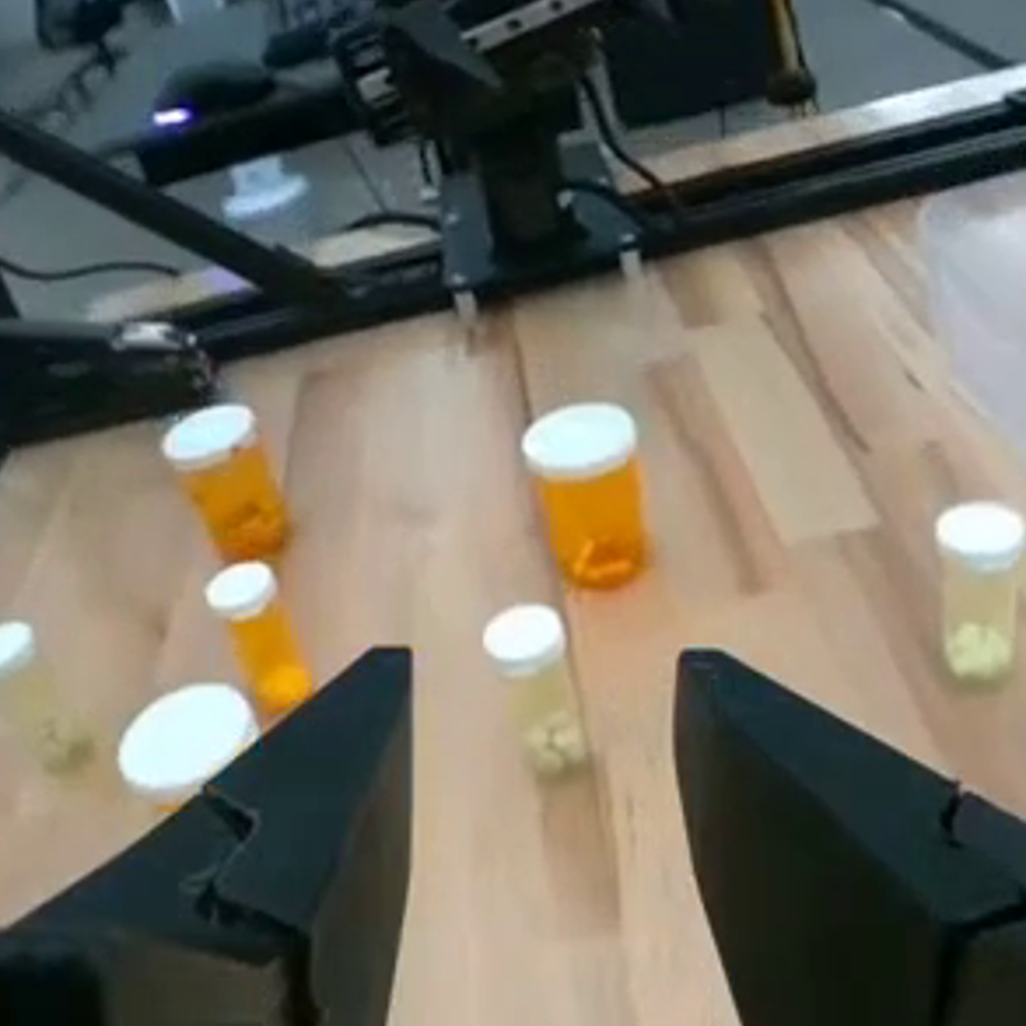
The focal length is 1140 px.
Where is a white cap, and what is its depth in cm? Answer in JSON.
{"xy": [190, 733], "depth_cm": 36.5}
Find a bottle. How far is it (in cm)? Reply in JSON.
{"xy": [523, 635], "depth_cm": 37.3}
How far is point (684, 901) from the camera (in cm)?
34.9
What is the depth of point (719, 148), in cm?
84.1
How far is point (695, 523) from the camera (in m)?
0.50
